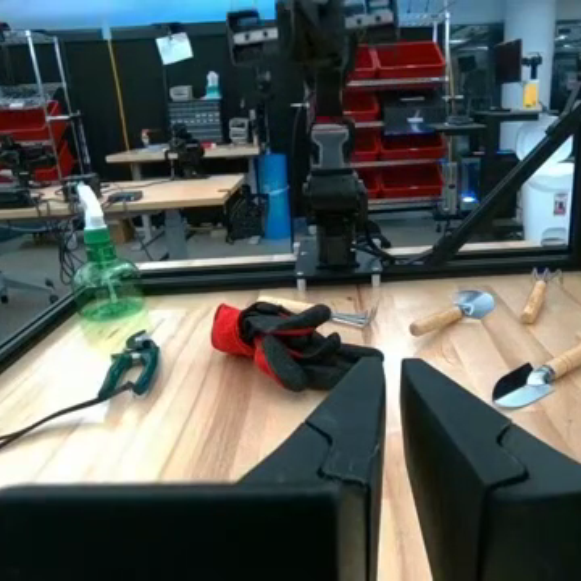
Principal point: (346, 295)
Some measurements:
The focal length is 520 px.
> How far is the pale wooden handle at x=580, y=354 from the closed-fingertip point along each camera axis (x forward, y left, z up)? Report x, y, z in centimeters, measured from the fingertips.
(38.0, -21.0, -3.6)
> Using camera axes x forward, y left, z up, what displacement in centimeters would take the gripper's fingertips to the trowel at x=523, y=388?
(34.5, -14.4, -6.2)
